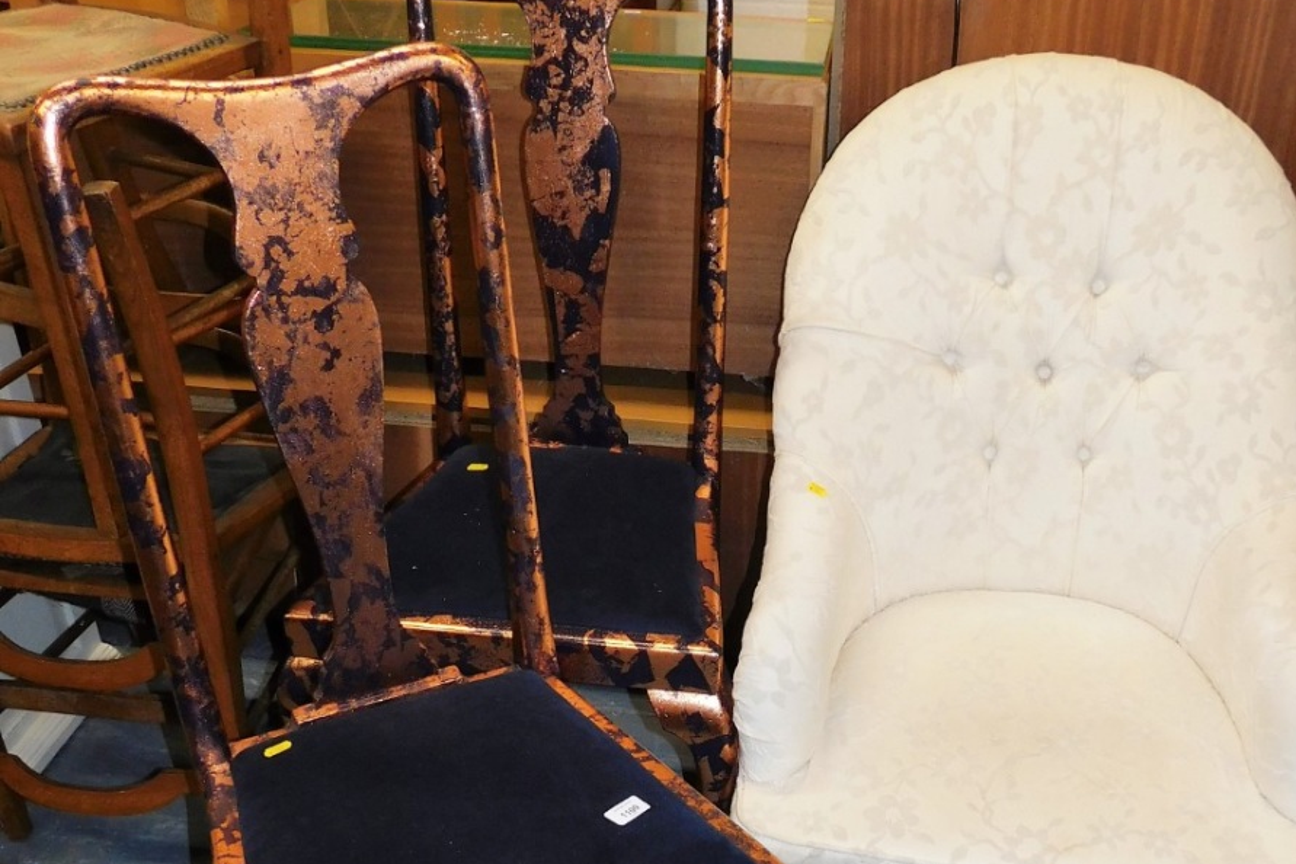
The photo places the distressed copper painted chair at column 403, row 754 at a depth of 6ft.
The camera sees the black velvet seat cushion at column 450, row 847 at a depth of 5ft.
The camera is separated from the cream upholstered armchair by 7ft.
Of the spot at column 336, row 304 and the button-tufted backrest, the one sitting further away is the button-tufted backrest.
